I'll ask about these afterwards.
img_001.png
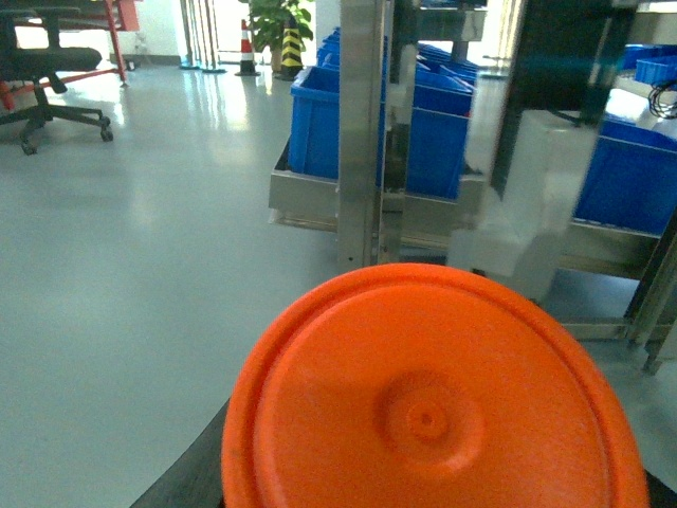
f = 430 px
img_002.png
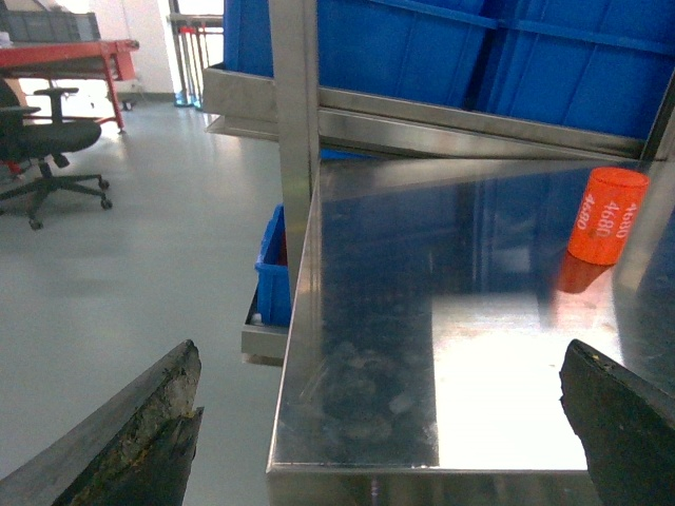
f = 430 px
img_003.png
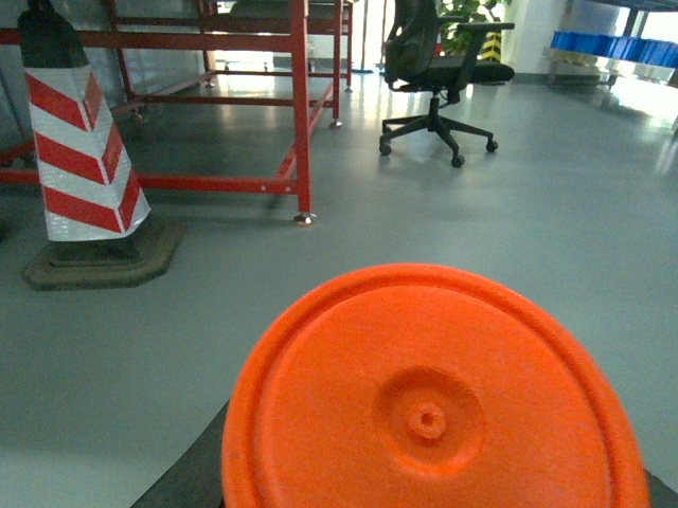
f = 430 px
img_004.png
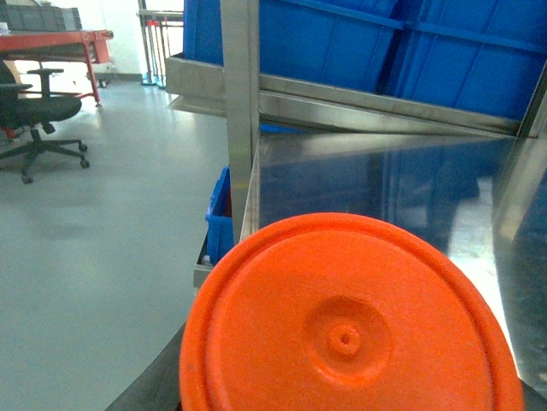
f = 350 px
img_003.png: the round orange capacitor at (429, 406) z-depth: 67 mm
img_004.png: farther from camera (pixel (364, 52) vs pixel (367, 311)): pixel (364, 52)
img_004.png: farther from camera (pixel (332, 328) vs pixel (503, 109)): pixel (503, 109)
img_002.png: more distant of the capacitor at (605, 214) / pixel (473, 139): pixel (473, 139)
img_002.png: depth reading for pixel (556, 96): 740 mm
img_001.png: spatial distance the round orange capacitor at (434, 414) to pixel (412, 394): 5 mm
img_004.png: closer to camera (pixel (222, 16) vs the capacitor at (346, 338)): the capacitor at (346, 338)
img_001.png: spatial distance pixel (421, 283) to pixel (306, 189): 752 mm
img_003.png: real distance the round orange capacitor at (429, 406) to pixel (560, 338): 24 mm
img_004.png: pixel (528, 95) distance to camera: 755 mm
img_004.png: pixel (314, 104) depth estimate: 698 mm
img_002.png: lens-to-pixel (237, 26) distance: 705 mm
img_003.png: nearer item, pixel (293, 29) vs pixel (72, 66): pixel (72, 66)
